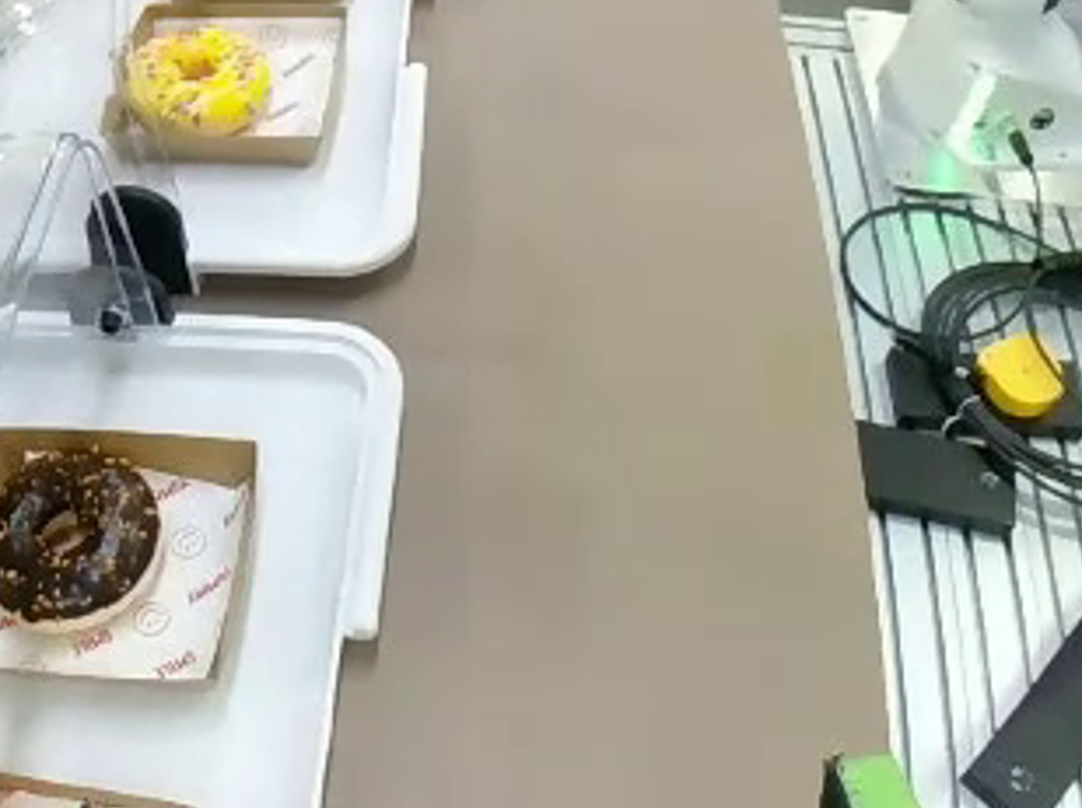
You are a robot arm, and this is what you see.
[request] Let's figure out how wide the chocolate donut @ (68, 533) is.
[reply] 0.093 metres or so.
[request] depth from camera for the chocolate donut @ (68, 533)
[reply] 0.600 metres.
